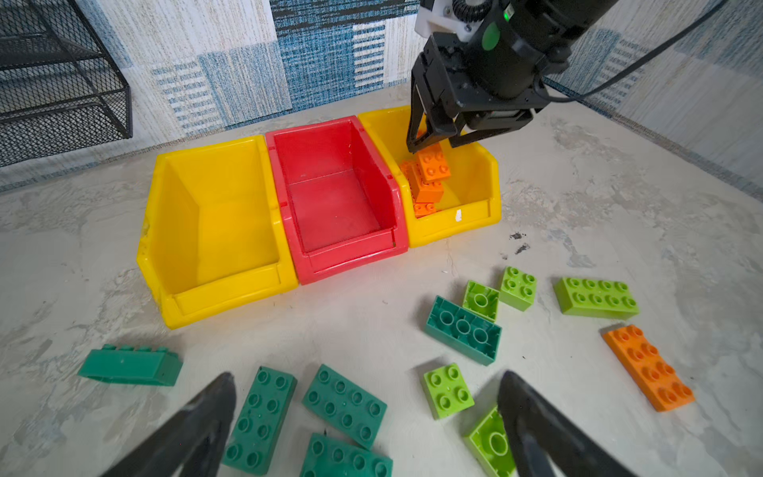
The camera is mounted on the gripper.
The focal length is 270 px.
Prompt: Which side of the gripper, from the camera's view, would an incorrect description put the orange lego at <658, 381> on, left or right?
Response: left

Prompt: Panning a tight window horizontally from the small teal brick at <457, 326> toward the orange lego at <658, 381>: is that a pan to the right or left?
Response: right

